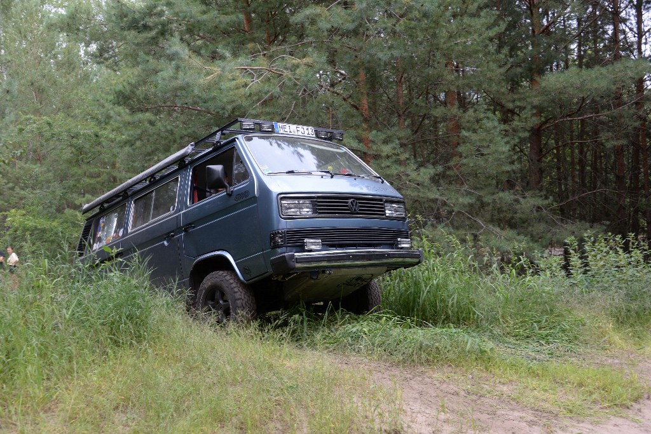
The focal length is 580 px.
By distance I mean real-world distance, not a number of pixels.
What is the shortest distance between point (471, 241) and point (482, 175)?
166 centimetres

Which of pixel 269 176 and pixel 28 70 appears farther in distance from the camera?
pixel 28 70

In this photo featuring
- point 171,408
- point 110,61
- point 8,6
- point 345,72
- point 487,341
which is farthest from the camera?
point 8,6

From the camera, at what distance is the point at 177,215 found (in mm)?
6750

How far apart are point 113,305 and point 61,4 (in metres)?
23.9

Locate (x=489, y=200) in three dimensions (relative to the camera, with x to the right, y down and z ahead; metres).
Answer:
(3.88, -0.39, 13.78)

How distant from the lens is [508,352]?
17.6 feet

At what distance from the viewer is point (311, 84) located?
38.2ft

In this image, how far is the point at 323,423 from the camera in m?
3.46

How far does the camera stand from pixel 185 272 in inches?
259

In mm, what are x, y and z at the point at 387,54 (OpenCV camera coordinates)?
(1216, -3181, 11398)

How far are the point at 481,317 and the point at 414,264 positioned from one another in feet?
2.94

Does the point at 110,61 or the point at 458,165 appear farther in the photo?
the point at 110,61

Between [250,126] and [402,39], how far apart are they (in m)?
6.48

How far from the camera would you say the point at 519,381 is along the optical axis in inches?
181

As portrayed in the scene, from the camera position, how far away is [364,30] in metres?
11.8

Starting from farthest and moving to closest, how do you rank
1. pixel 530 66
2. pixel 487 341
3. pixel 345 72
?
pixel 530 66 > pixel 345 72 > pixel 487 341

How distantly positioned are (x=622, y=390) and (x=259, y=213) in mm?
3371

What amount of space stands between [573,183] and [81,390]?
64.3ft

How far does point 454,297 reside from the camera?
6223mm

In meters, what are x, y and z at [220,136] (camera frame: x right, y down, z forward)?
(-1.17, -0.89, 6.44)

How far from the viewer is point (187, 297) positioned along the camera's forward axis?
6371 millimetres

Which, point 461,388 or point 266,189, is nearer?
point 461,388
